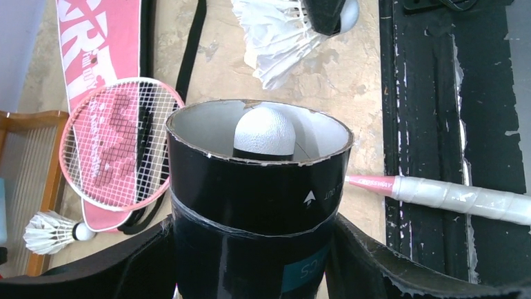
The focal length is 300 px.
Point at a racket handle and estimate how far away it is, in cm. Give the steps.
Location: (498, 205)
Edge pixels: (477, 215), (482, 188)
Span in pixels = √((482 - 477)² + (215 - 188)²) = 27 px
True span ≈ 2.4 cm
Depth = focal length × true span / span in pixels = 300 × 2.4 / 27 = 26.7 cm
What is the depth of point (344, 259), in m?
0.119
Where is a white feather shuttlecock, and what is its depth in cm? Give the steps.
Location: (53, 231)
Edge pixels: (52, 253), (65, 218)
Span in pixels = √((65 - 52)² + (253 - 218)²) = 37 px
True span ≈ 5.6 cm
Depth = focal length × true span / span in pixels = 300 × 5.6 / 37 = 45.4 cm
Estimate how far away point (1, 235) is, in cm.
48.2
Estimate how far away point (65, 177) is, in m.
0.455
